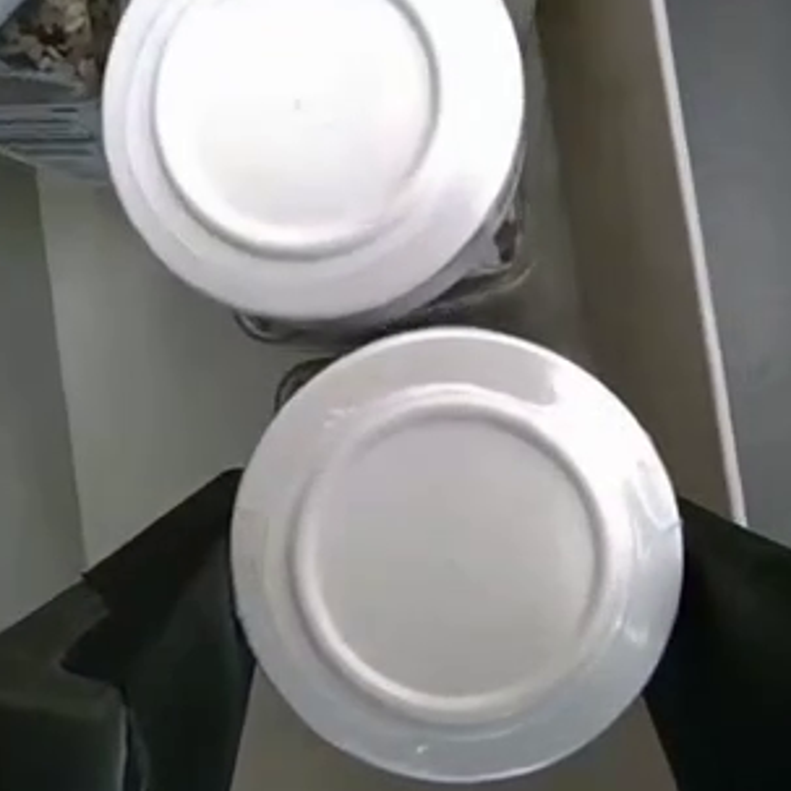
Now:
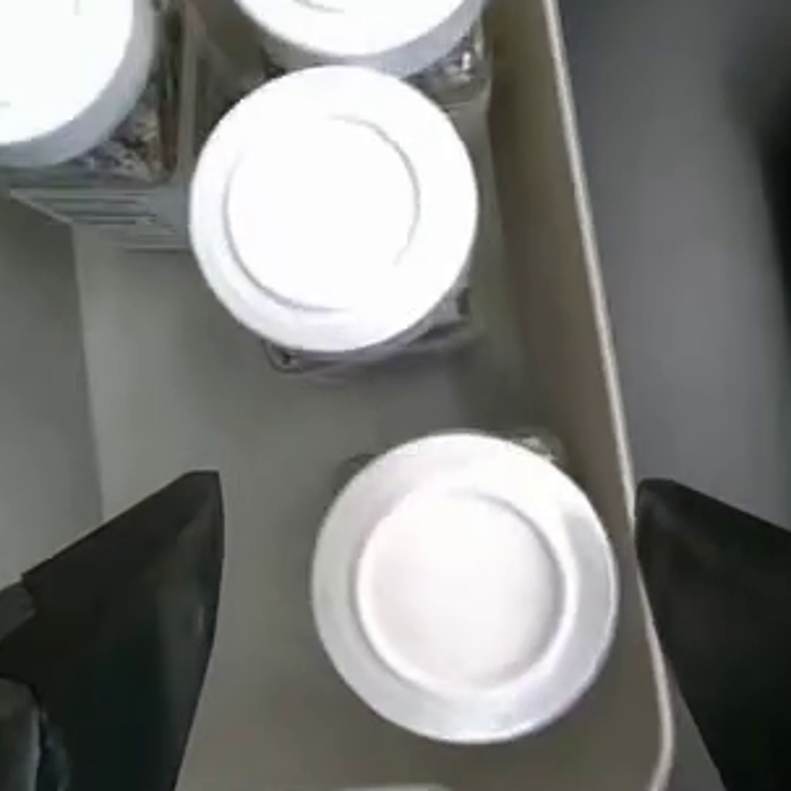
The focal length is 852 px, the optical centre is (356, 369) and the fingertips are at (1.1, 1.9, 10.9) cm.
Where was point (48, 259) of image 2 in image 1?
[3, 207]
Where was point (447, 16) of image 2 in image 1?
out of view
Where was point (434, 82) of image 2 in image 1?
out of view
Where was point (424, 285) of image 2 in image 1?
[449, 215]
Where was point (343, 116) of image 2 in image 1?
out of view
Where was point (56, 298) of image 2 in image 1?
[21, 257]
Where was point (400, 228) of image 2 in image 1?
[411, 129]
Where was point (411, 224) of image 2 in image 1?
[427, 123]
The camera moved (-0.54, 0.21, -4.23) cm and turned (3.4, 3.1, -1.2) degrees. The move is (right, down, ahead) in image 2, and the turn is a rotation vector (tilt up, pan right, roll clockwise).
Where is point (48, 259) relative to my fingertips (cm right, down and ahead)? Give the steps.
In image 1: (3, 207)
Lens distortion: small
Without the rotation = (3, 207) rotated by (-3.4, -3.1, 1.2) degrees = (-45, 248)
Parallax in x = -45 - 48 = -93 px
Pixels from centre = -45 - 356 = -401 px
Depth = (focal length * move right - pixels from centre * move ahead) / parallax = (852 * (-0.54) - (-401) * (-4.23)) / (-93) = (-460.08 - 1696.23) / (-93) = -2156.31 / (-93) = 23.2 cm
Right of the camera = (x - centre x) * depth / focal length = (48 - 356) * 23.2 / 852 = -8.4 cm
Down from the camera = (y - centre y) * depth / focal length = (259 - 369) * 23.2 / 852 = -3.0 cm
From the fingertips = (right, down, depth) - fingertips = (-8.4, -3.0, 23.2) - (1.1, 1.9, 10.9) = (-9.5, -4.9, 12.3) cm
Between the fingers? no
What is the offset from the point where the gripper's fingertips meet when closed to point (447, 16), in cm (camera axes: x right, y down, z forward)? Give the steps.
In image 1: out of view, so can't triangulate
Depth: about 13.6 cm
Right of the camera = (x - centre x) * depth / focal length = (447 - 356) * 13.6 / 852 = 1.5 cm
Down from the camera = (y - centre y) * depth / focal length = (16 - 369) * 13.6 / 852 = -5.6 cm
From the fingertips = (right, down, depth) - fingertips = (1.5, -5.6, 13.6) - (1.1, 1.9, 10.9) = (0.4, -7.5, 2.7) cm
Between the fingers? no
